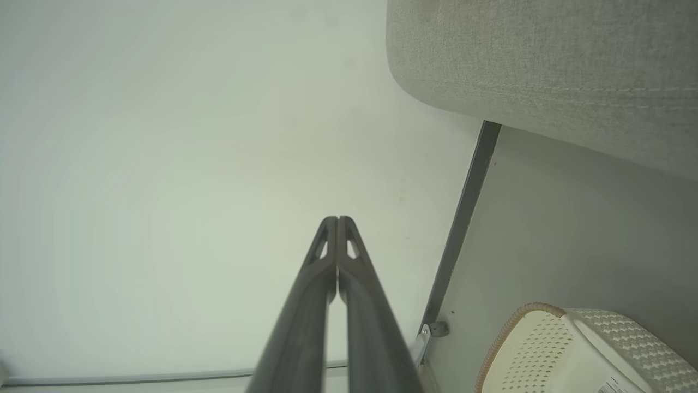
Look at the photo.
> What's the camera's distance to pixel (274, 12)?
a: 449 mm
b: 249 mm
a
> Which of pixel (294, 229) and pixel (589, 66) is at the front, depth-wise?
a: pixel (294, 229)
b: pixel (589, 66)
b
> Distance of pixel (589, 66) relative to pixel (596, 192)?
a: 796 mm
b: 418 mm
b
> Is pixel (596, 192) more distant from the camera than 300 mm?
a: No
b: Yes
b
> So how far away from us is pixel (192, 283) in this picture?
a: 383 mm
b: 678 mm
b
